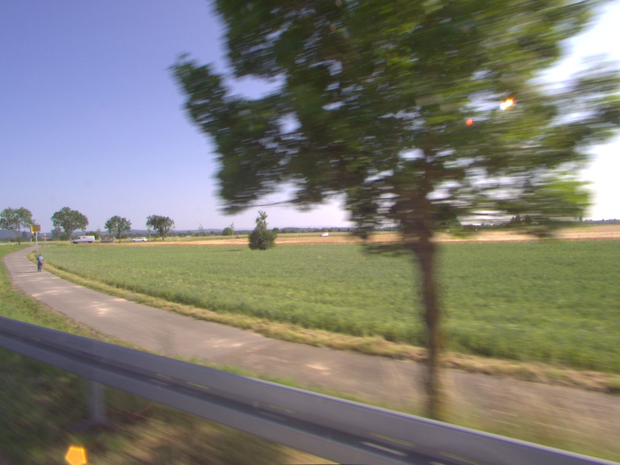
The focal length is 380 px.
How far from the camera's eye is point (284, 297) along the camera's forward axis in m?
17.4

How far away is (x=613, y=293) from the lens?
15.2 metres

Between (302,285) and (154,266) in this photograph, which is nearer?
(302,285)

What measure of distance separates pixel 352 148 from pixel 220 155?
2.01 meters

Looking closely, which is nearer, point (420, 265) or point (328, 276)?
point (420, 265)

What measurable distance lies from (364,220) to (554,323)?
9.44 meters

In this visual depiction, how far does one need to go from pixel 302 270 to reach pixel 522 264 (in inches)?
664

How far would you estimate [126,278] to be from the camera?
992 inches

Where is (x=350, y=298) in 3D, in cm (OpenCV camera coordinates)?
(176, 278, 1642)

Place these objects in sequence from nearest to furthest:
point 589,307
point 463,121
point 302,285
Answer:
point 463,121 → point 589,307 → point 302,285

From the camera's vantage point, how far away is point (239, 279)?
23.7 metres

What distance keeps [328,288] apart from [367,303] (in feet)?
13.3

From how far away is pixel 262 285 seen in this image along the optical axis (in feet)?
69.5

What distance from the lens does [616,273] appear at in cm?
2085

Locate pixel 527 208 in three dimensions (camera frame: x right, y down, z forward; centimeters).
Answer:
(221, -23, 380)

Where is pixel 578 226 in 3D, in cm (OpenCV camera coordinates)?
(292, -6, 405)

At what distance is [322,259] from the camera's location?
123 ft

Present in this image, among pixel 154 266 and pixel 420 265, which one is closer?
pixel 420 265

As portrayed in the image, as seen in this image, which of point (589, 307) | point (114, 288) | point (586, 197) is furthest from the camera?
point (114, 288)

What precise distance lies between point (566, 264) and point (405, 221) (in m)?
30.0

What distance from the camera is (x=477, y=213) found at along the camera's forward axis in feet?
14.5

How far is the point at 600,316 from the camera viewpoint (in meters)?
11.9

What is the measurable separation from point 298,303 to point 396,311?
12.5ft
